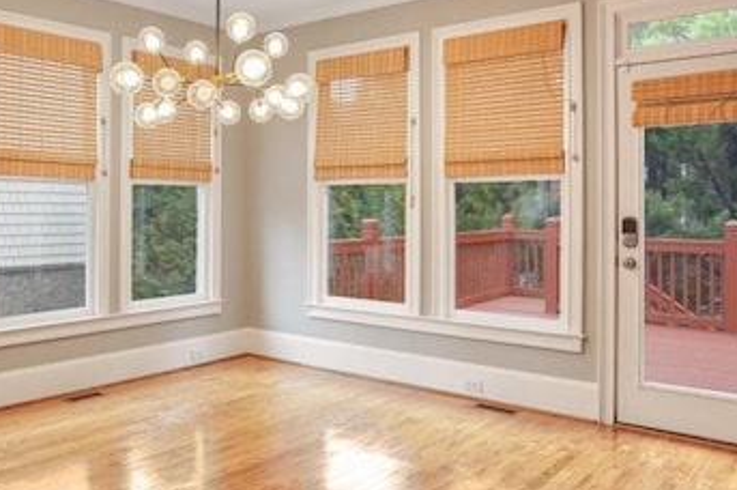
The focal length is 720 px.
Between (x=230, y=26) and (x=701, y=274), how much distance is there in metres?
3.00

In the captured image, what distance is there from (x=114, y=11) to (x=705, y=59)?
152 inches

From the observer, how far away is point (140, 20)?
5198 millimetres

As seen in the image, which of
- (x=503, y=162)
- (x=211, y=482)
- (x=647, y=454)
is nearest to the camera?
(x=211, y=482)

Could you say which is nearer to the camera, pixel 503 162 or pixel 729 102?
pixel 729 102

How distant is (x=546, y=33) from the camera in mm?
4739

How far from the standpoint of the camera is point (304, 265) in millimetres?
5972

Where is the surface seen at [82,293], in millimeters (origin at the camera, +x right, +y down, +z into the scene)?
(-2057, 351, 4964)

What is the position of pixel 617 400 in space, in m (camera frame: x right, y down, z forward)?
(1.47, 0.93, 4.67)

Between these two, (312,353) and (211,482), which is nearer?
(211,482)

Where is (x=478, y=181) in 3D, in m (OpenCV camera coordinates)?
(0.73, -0.45, 5.14)

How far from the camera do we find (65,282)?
4852 millimetres

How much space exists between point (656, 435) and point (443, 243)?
1.74 metres

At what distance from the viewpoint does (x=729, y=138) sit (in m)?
4.29

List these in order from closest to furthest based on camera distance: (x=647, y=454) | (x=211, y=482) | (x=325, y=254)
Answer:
(x=211, y=482) < (x=647, y=454) < (x=325, y=254)

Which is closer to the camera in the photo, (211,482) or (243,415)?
(211,482)

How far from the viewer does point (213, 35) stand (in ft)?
19.2

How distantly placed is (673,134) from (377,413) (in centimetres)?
243

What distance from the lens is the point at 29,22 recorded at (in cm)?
446

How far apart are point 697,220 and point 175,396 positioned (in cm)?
342

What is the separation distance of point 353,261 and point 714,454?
2.70 metres

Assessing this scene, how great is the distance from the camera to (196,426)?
4252 millimetres

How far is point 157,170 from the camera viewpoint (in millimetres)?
5407
